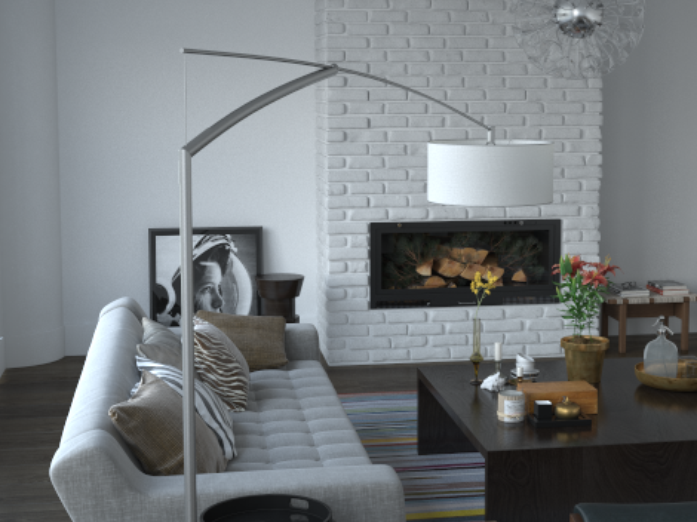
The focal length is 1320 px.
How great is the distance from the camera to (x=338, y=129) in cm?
759

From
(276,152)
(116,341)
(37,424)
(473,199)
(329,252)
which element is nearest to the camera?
(473,199)

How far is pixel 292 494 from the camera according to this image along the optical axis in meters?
3.75

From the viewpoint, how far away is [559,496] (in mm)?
4596

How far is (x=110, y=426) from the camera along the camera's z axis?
13.0ft

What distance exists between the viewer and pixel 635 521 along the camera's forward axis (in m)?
3.00

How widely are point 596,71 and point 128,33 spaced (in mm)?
3581

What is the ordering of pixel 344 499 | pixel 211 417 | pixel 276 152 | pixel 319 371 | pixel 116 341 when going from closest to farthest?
1. pixel 344 499
2. pixel 211 417
3. pixel 116 341
4. pixel 319 371
5. pixel 276 152

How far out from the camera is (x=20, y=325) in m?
7.83

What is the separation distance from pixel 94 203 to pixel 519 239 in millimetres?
2573

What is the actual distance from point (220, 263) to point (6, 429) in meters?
2.00

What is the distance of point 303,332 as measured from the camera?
6066 millimetres

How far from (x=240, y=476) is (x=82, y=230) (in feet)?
14.7

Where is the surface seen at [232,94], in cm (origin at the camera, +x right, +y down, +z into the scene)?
(-71, -102, 806)

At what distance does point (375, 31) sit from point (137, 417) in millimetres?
4038

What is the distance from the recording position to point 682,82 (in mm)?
8418

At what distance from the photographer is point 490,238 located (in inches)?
307

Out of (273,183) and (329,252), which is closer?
(329,252)

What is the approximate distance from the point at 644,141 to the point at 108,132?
3.39 metres

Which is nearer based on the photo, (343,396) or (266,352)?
(266,352)

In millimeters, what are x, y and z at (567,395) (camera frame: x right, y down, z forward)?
(832, 510, 4979)

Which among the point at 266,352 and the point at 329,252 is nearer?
the point at 266,352

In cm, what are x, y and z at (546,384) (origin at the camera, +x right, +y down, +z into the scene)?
(77, 48, 509)
